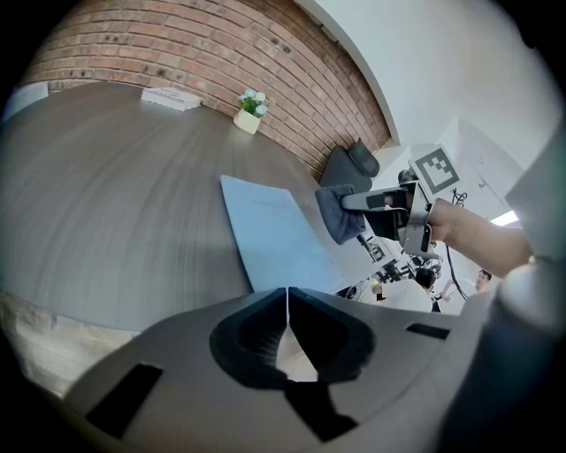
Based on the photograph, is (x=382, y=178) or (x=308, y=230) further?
(x=382, y=178)

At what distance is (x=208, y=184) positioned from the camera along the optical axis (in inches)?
6.83

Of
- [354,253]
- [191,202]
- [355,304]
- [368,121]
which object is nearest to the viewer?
[355,304]

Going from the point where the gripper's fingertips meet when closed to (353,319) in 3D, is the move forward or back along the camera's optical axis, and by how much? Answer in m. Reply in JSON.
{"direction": "back", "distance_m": 0.057}

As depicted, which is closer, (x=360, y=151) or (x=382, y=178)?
(x=360, y=151)

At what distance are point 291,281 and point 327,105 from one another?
3.059 ft

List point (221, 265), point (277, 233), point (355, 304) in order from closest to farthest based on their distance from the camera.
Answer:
point (355, 304) → point (221, 265) → point (277, 233)

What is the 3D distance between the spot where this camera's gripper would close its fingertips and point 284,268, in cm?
4.3

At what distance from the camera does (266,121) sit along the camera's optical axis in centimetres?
61.7

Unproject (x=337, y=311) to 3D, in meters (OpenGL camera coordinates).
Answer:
(0.028, -0.048, -0.062)

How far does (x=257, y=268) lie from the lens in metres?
0.133

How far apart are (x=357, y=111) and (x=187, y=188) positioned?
1.078m

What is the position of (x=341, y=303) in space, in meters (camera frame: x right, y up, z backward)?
(0.034, -0.048, -0.070)

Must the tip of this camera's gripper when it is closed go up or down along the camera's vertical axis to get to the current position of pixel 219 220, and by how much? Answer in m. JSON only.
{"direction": "up", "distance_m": 0.057}

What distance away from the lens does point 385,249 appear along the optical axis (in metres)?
1.103

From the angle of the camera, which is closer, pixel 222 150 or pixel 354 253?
pixel 222 150

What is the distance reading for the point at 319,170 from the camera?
0.994 meters

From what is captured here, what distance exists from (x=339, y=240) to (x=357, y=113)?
38.81 inches

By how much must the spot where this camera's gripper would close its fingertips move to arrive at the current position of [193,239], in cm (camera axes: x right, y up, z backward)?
(-9.6, 3.8, -0.4)

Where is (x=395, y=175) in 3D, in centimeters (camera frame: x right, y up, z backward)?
(106.2, 45.8, -101.9)

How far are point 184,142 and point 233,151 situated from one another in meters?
0.122

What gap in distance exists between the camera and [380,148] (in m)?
0.970

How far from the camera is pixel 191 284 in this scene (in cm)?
8.9

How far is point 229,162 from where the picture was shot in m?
0.250

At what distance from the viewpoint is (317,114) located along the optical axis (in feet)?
2.140

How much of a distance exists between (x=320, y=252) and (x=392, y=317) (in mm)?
170

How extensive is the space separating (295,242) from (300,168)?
51.8cm
